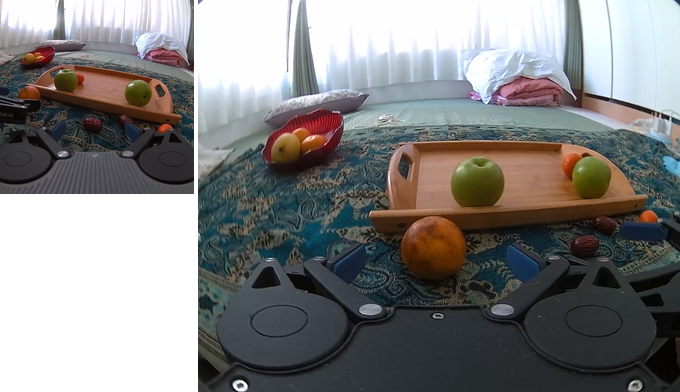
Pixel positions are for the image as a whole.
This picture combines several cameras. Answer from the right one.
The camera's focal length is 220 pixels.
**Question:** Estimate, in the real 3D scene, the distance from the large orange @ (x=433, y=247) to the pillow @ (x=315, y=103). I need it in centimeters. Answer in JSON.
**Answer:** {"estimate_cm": 133.3}

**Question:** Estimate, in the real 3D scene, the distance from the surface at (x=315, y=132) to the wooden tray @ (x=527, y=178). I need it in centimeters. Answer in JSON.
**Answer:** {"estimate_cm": 52.3}

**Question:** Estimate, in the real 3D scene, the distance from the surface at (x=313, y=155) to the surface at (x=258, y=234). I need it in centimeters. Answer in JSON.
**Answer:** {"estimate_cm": 23.6}

